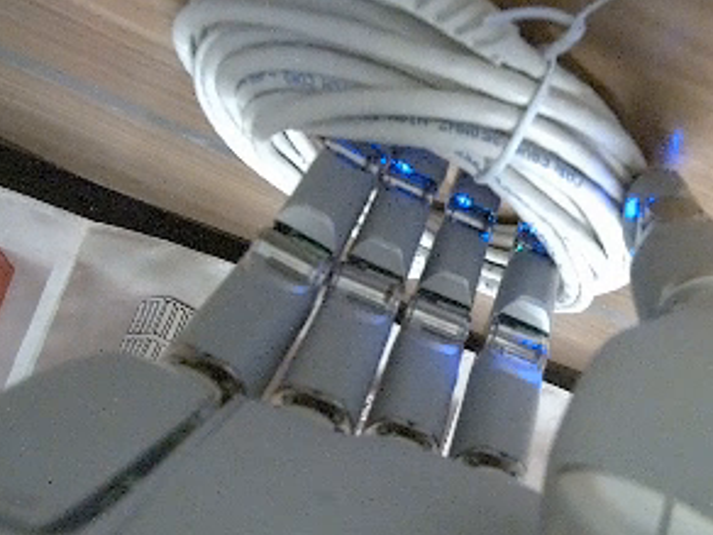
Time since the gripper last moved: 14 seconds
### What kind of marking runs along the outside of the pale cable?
There is small dark printed lettering along the cable's outer surface.

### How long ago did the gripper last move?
The gripper last moved 14 seconds ago.

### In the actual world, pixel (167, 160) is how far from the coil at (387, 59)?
Approx. 28 cm

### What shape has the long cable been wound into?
A looped, roughly oval coil

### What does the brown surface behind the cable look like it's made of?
Wood or a wood-look material

